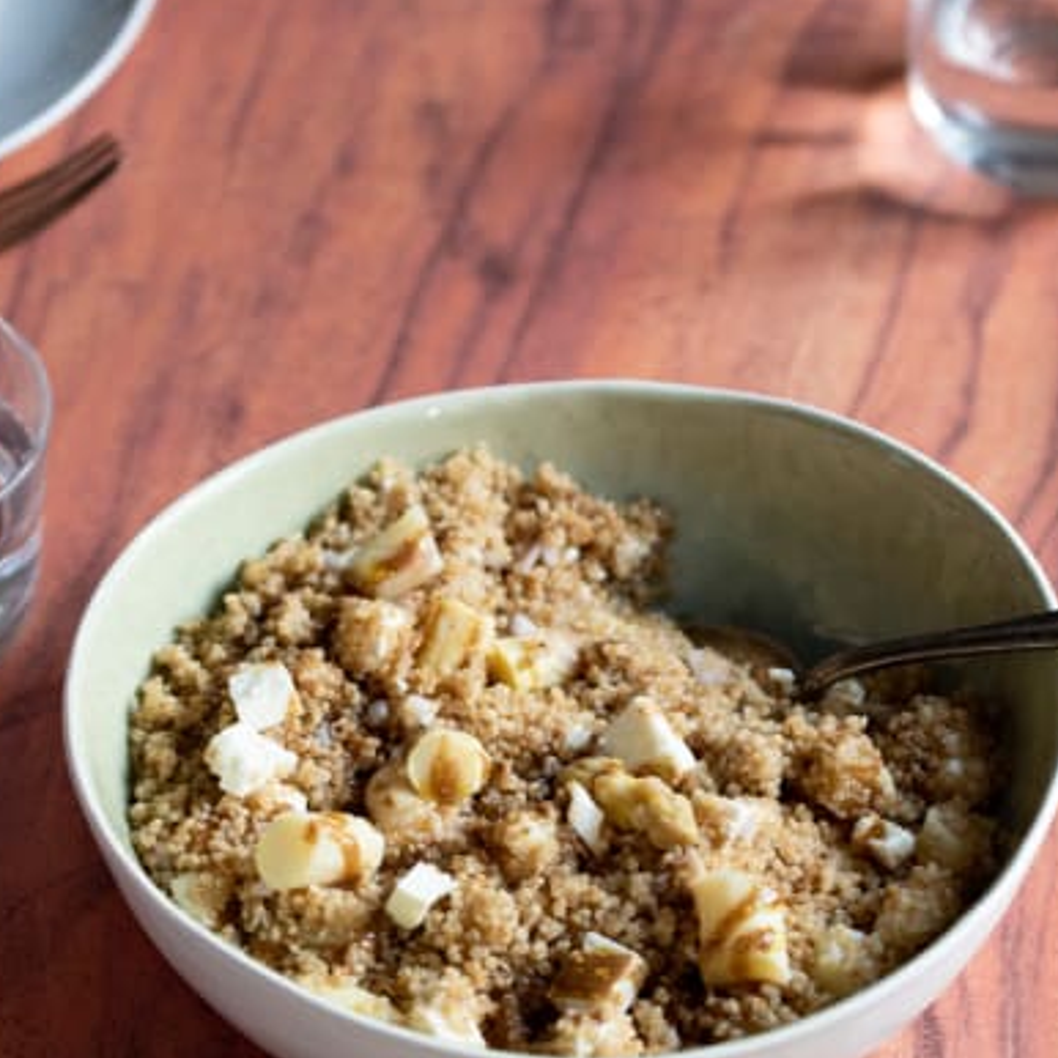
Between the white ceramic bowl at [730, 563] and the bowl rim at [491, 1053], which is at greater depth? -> It would be the white ceramic bowl.
